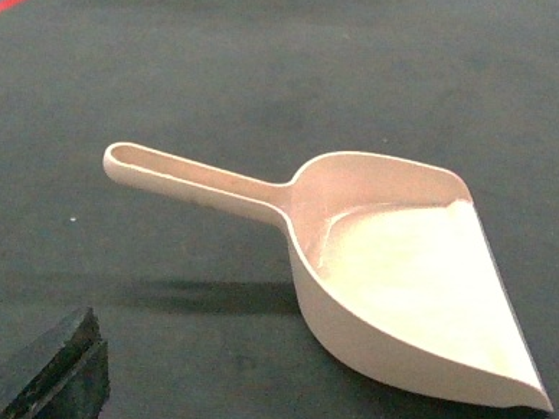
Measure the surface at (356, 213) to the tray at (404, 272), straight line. 8 cm.
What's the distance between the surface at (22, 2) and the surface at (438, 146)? 87 cm.
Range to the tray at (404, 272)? 43 cm.
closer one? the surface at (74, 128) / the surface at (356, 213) The surface at (356, 213).
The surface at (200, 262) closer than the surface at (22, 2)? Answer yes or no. Yes.
